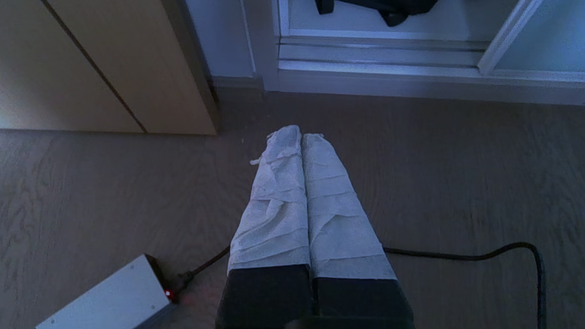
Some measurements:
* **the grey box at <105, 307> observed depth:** 0.614 metres.
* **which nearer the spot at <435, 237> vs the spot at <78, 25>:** The spot at <78, 25>.
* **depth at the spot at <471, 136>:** 0.815 metres.
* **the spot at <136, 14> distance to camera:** 0.469 metres.
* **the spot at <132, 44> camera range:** 0.526 metres.
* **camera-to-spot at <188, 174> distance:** 0.776 metres.
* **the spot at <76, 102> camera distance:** 0.674 metres.
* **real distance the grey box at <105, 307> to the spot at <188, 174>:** 0.291 metres.
